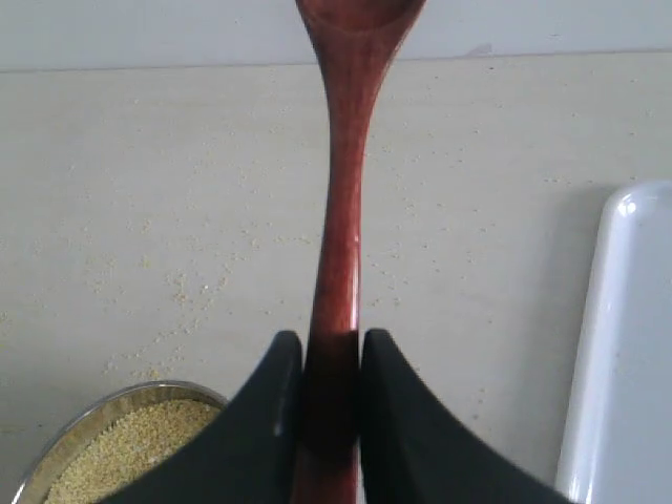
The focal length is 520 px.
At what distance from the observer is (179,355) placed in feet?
1.136

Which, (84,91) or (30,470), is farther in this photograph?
(84,91)

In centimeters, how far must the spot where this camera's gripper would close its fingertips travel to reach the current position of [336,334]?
2.1

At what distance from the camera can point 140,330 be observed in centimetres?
36.6

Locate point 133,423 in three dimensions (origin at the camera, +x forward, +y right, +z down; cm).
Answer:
(27.5, -10.5, 10.2)

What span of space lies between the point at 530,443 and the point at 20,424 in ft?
1.039

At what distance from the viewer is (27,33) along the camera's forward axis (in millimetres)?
564

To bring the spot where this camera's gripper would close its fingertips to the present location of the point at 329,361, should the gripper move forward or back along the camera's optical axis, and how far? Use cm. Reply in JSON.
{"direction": "back", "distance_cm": 1.9}

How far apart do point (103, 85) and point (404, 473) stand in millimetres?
592

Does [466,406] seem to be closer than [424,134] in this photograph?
Yes

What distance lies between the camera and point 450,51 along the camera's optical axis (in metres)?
0.443

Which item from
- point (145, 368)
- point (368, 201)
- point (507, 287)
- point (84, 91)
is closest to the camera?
point (507, 287)

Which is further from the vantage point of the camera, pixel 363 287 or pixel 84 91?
pixel 84 91

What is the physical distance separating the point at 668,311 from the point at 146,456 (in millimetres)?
289

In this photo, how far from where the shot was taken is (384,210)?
1.234 ft

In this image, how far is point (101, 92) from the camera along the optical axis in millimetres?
557

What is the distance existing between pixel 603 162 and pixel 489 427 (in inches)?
7.79

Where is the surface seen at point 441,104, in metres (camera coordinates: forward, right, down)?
(0.423, 0.088, -0.102)

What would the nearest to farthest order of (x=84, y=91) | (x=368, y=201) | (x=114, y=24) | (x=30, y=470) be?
(x=30, y=470) → (x=368, y=201) → (x=114, y=24) → (x=84, y=91)

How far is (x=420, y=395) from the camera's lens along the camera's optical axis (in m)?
0.088

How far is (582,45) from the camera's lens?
40.7cm

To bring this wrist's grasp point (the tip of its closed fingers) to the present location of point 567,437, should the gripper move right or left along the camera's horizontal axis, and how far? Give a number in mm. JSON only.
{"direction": "right", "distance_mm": 118}

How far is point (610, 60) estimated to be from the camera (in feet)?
1.331

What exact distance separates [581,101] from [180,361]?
0.343m

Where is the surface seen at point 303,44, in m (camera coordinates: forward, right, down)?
(0.478, -0.027, -0.170)

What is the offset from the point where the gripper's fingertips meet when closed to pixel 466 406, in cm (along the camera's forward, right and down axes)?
(16.4, 7.3, 6.5)

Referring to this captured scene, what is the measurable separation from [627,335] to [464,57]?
263 millimetres
